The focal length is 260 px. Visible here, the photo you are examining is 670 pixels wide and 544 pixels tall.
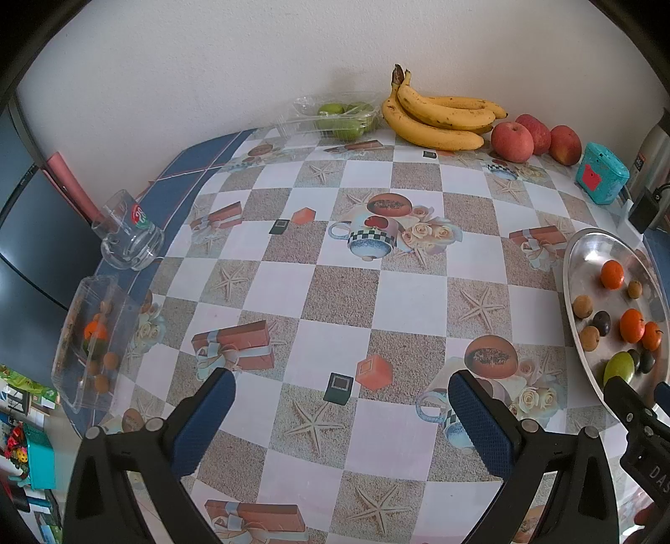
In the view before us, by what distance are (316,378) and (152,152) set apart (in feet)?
2.736

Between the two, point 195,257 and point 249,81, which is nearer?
point 195,257

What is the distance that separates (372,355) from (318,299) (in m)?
0.076

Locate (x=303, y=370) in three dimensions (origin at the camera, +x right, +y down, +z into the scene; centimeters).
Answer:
(-3.1, 6.6, 21.4)

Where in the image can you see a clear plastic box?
(90,342)

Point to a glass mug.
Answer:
(127, 234)

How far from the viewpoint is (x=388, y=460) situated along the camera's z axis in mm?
167

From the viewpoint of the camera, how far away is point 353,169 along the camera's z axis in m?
0.331

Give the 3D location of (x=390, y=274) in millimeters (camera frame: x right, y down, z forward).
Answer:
(49, -19, 247)

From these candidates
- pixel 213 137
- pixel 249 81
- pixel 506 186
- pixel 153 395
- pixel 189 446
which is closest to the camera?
pixel 189 446

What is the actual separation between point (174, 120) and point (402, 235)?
679 millimetres

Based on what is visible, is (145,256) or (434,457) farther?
(145,256)

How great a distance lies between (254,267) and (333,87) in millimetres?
404

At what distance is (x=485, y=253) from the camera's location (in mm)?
239

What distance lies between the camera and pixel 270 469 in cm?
17.5

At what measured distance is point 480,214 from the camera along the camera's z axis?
0.857 feet

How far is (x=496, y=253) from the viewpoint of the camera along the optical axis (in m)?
0.236

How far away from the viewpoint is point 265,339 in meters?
0.234

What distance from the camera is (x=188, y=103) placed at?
0.425 m
